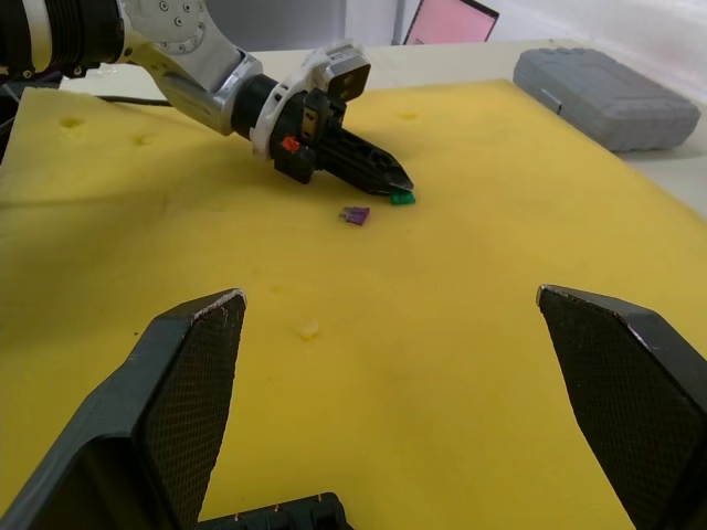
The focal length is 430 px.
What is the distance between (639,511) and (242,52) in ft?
1.139

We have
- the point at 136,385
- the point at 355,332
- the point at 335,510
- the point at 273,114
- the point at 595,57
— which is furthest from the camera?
the point at 595,57

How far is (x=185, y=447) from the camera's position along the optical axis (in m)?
0.067

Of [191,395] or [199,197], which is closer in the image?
[191,395]

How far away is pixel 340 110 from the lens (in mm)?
324

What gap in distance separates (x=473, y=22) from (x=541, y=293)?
3.424 ft

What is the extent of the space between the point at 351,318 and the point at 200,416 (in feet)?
0.560

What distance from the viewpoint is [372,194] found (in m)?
0.334

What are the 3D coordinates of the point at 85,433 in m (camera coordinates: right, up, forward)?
(-0.035, -0.022, 0.056)

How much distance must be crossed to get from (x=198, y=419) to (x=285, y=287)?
0.607ft

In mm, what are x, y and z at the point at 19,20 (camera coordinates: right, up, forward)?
(-180, 130, 230)

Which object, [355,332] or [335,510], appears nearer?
[335,510]

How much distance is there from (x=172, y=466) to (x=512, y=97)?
546 mm

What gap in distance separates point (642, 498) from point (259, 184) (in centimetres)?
30.4

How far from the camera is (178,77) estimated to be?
1.013 ft

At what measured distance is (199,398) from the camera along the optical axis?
0.073 meters

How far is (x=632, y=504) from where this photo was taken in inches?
2.80

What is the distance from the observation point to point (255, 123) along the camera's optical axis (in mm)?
320

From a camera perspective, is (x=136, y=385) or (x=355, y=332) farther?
(x=355, y=332)

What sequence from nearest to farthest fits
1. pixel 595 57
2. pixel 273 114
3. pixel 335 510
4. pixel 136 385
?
pixel 136 385 < pixel 335 510 < pixel 273 114 < pixel 595 57

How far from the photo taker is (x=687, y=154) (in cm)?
50.0

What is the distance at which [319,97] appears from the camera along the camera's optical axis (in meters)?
0.303

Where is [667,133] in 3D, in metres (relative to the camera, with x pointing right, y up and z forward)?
(0.356, 0.150, 0.492)
